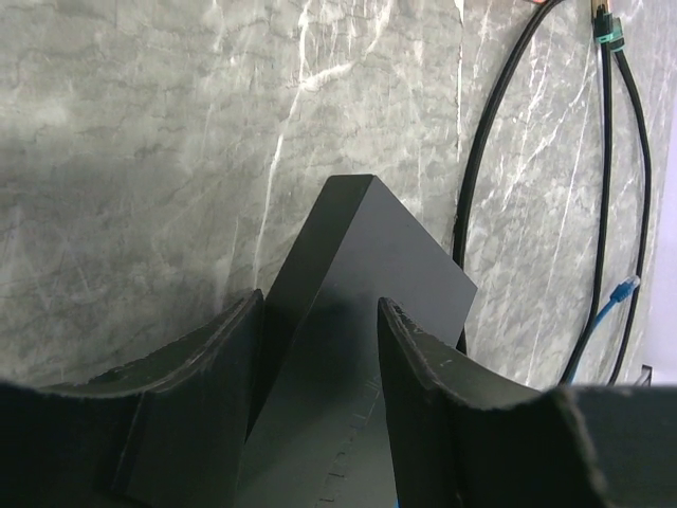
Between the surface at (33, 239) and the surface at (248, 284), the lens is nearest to the surface at (33, 239).
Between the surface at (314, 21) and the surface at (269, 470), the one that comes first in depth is the surface at (269, 470).
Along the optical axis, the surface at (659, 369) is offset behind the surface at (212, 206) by 57.7 centimeters.
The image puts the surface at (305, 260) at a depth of 15.1 centimeters.
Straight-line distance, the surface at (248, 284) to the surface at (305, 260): 2.2 centimeters.
